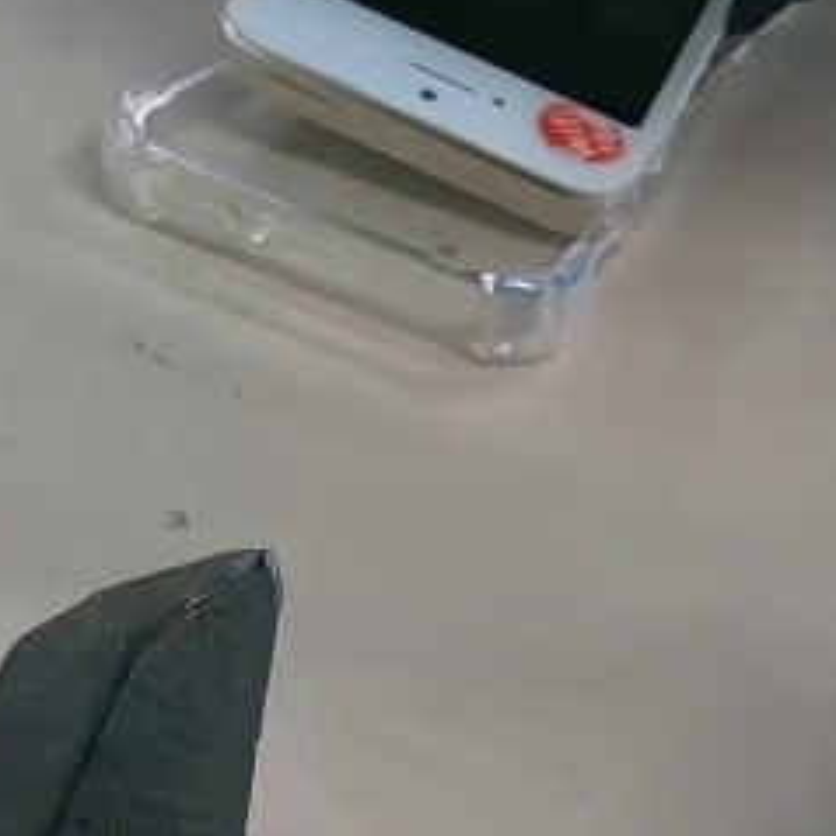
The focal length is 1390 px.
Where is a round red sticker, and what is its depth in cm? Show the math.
Pixel: (571, 134)
Opposite edges: (539, 115), (621, 155)
Span in the image = sqrt((621 - 539)^2 + (155 - 115)^2) = 91 px
Actual span ≈ 1.1 cm
Depth = focal length * actual span / span in the image = 1390 * 1.1 / 91 = 16.8 cm
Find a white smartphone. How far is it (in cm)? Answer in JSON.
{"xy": [501, 15], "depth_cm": 17.3}
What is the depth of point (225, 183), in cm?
15.3
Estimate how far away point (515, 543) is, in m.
0.14
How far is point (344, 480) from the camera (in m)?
0.14
